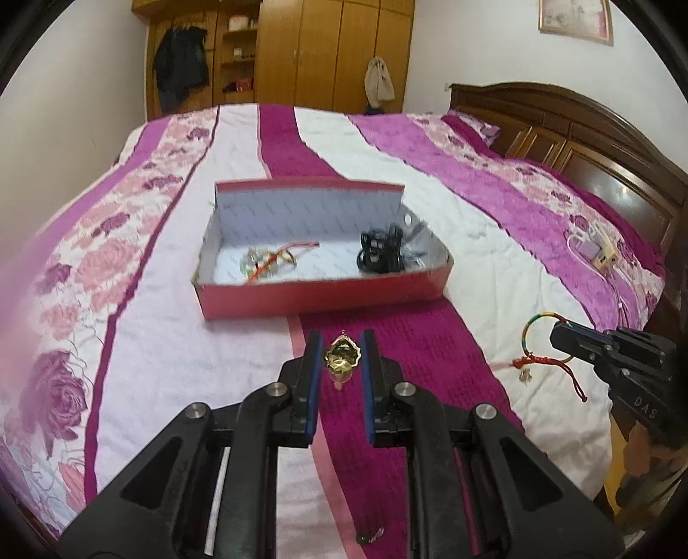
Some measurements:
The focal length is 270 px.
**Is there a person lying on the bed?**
No, nobody is.

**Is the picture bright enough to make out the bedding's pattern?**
Yes, it's well lit.

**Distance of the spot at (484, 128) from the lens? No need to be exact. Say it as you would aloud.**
One thousand two hundred eighty-one millimetres.

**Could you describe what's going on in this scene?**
A gripper is holding a small gold-coloured ornament above a bed with floral, white and purple bedding. An open box on the bed holds a black bundle and some colourful cord, while a second gripper at the right has a braided cord hanging from it. Wooden cupboards with clothes hanging on them stand in the background.

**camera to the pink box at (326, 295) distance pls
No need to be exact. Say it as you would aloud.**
Two hundred forty-four millimetres.

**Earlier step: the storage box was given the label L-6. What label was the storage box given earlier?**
L-6

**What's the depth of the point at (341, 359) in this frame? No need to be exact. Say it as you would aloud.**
One hundred fifteen millimetres.

